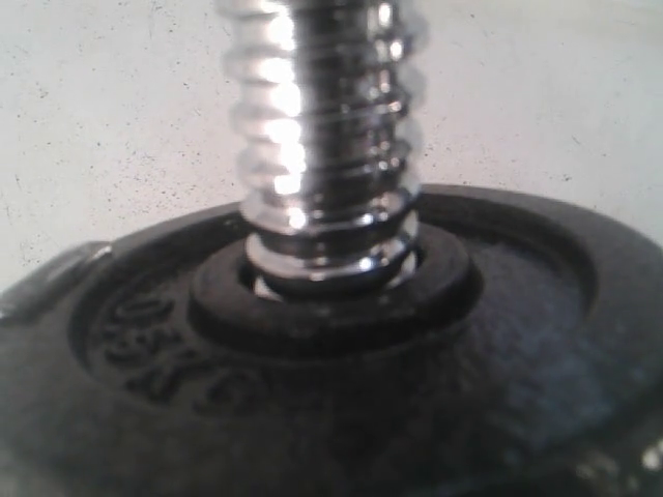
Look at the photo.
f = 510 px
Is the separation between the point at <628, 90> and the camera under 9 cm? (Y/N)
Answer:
N
